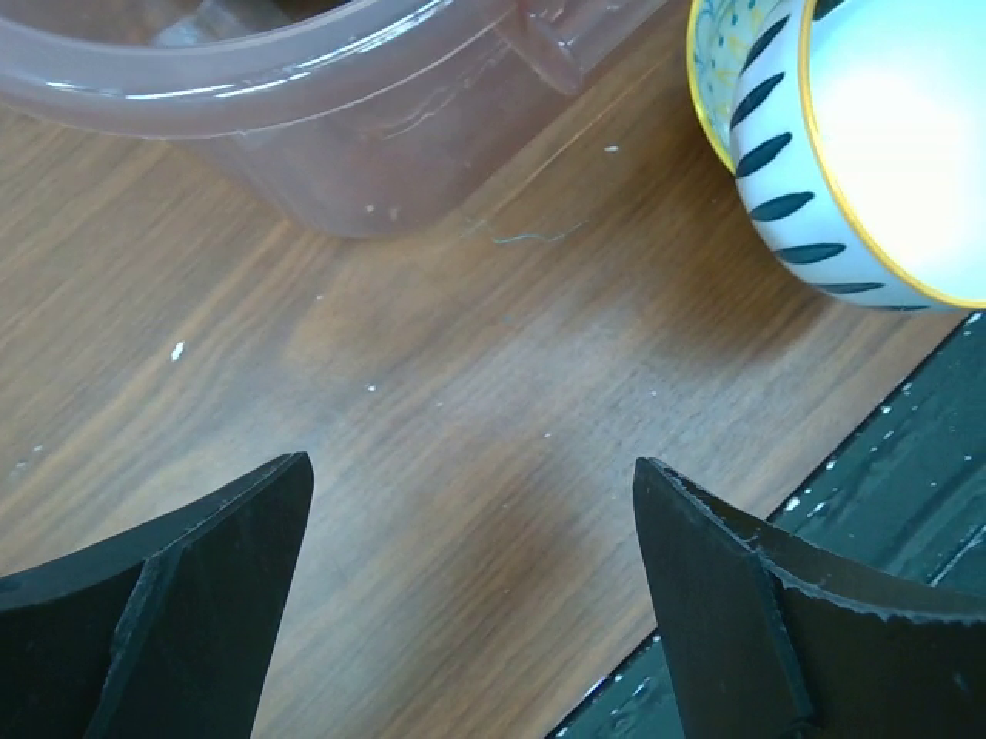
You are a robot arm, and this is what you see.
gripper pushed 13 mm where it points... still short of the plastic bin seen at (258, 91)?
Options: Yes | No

Yes

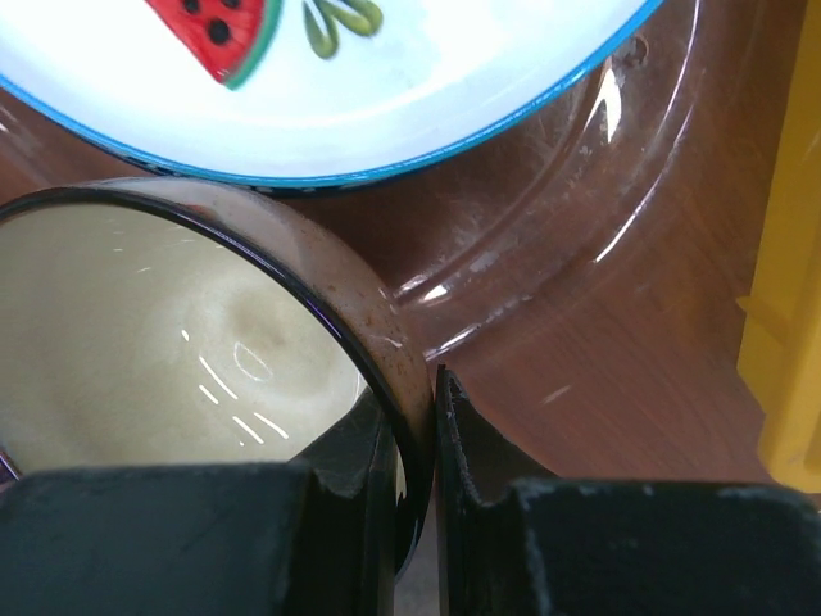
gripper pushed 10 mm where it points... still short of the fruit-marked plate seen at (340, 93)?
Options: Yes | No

Yes

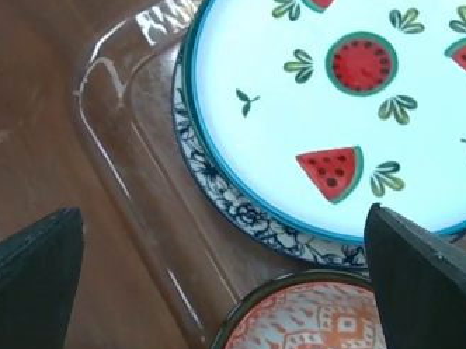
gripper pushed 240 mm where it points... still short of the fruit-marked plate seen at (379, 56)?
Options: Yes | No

No

